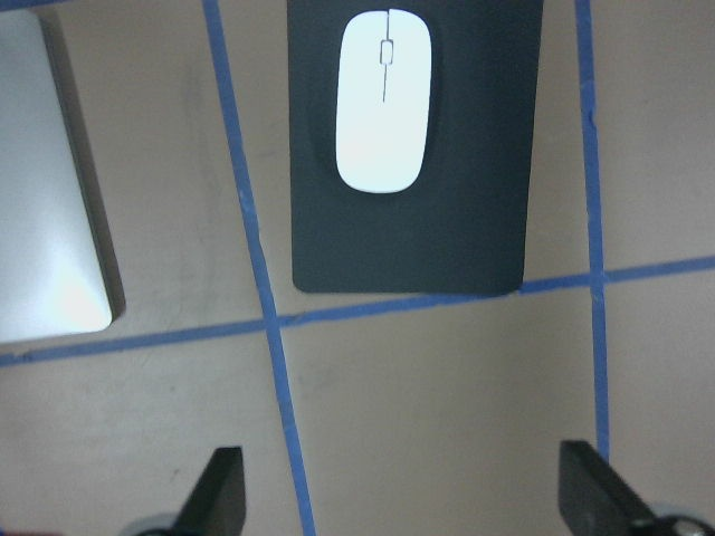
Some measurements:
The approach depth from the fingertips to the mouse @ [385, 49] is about 0.191 meters.
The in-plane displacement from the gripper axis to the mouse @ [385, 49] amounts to 0.004 meters right and 0.177 meters up.
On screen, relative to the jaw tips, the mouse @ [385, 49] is higher.
